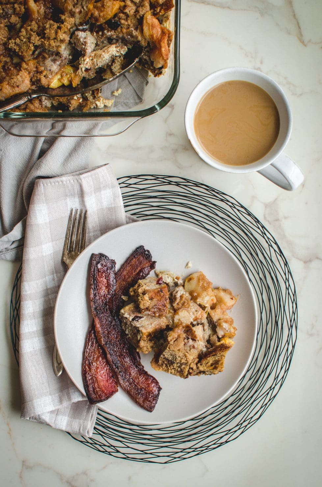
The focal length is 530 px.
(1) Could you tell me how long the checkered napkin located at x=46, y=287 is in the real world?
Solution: around 281 mm
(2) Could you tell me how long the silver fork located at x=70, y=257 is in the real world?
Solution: around 187 mm
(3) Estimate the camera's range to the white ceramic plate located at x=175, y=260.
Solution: around 610 mm
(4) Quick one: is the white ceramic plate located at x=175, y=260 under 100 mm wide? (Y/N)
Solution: N
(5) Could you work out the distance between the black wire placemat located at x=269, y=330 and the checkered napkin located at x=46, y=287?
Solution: around 269 mm
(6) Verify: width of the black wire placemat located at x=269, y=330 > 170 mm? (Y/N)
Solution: Y
